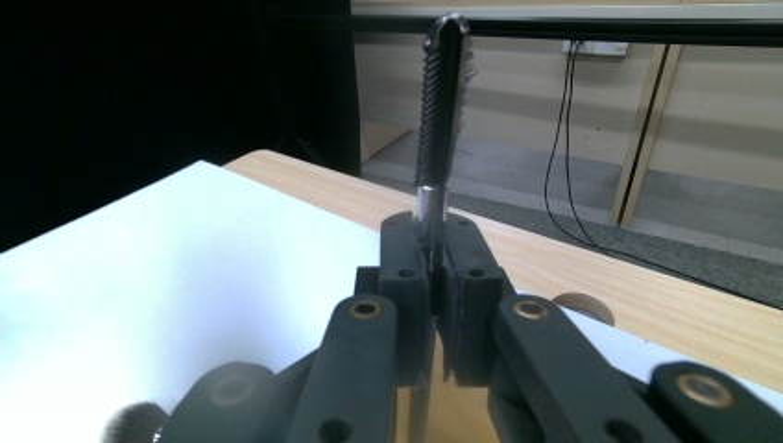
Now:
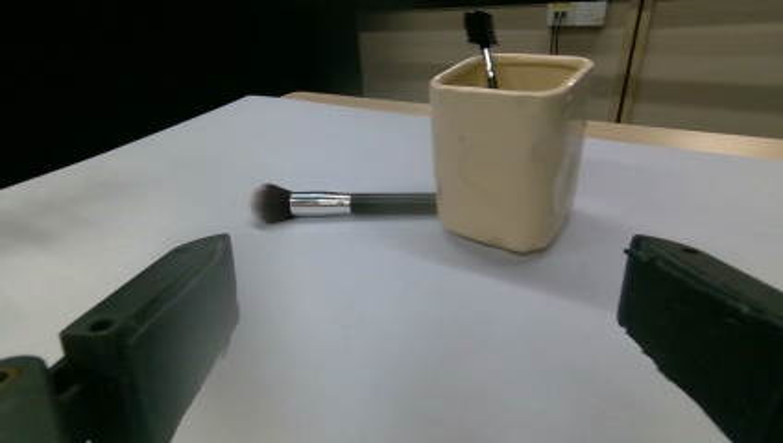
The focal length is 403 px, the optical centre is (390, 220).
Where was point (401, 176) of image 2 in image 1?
hidden
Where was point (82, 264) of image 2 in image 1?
out of view
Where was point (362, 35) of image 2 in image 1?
[359, 49]
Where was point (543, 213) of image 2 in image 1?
out of view
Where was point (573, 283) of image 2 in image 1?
out of view
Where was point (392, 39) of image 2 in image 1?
[394, 54]
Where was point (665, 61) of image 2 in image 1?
[694, 99]
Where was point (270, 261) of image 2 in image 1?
out of view
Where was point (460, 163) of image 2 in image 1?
out of view
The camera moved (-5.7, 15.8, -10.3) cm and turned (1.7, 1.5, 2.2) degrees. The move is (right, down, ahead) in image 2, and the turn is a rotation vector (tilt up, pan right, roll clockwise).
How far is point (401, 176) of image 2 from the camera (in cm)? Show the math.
In image 1: hidden, so can't triangulate
Depth: about 37.9 cm
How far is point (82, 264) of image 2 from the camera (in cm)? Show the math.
In image 1: out of view, so can't triangulate
Depth: about 31.9 cm
